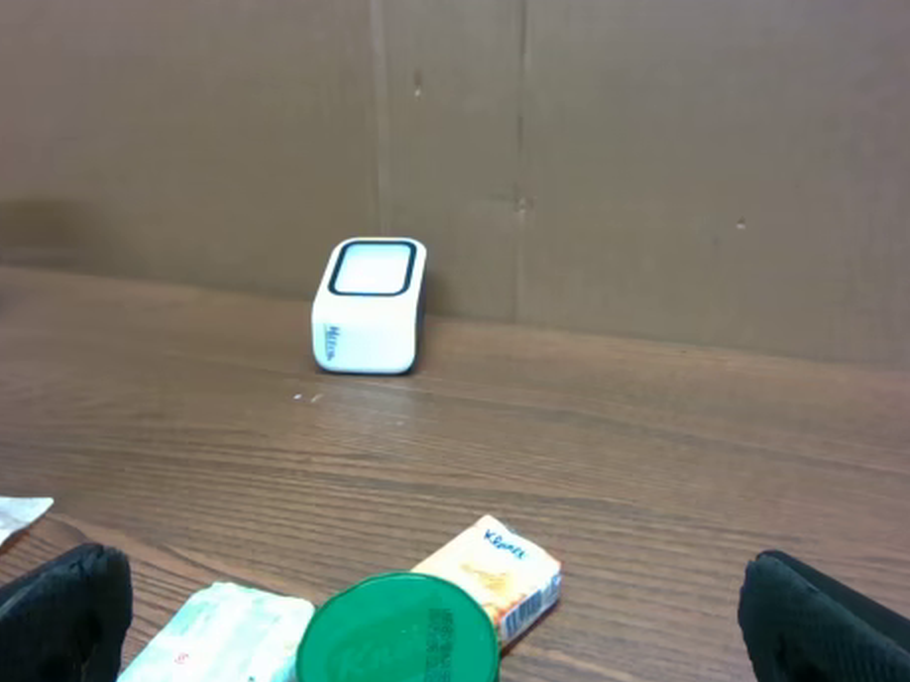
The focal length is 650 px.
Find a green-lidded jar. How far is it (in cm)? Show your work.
Position in the image: (399, 647)
Edges: (304, 638), (494, 638)
Size in pixels = 494 - 304 = 190 px
Real size ~ 6.2 cm
Depth = focal length * real size / size in pixels = 650 * 6.2 / 190 = 21.2 cm
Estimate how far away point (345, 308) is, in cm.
54.1
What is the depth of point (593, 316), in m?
0.623
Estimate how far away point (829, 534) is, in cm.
36.5
